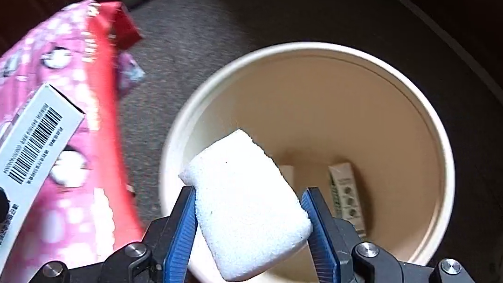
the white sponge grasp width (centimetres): 4
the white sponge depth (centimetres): 10
